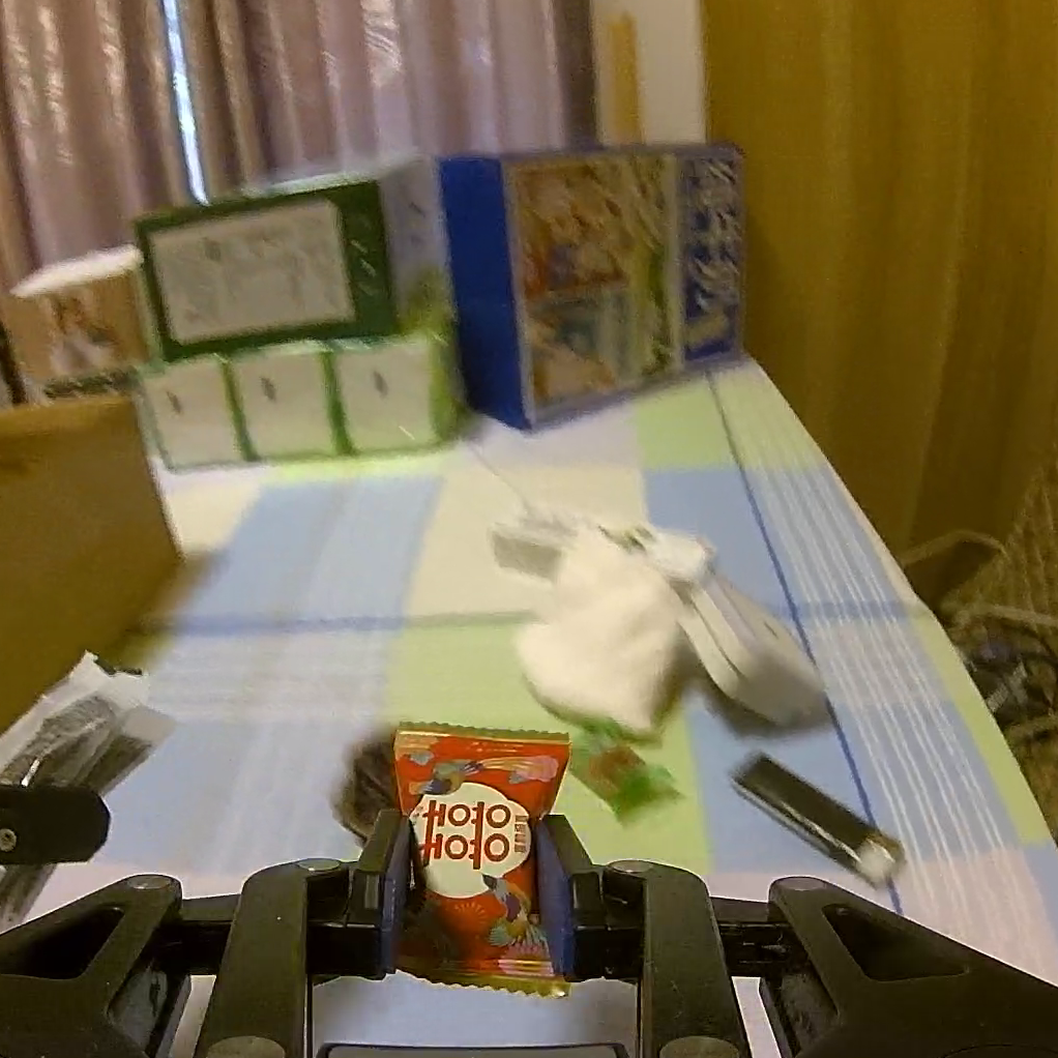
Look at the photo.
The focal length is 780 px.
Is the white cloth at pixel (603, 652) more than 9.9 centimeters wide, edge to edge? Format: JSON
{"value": false}

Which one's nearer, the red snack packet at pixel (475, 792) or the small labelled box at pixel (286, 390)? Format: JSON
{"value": "red snack packet"}

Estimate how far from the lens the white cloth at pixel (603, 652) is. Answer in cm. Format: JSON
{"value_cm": 36.1}

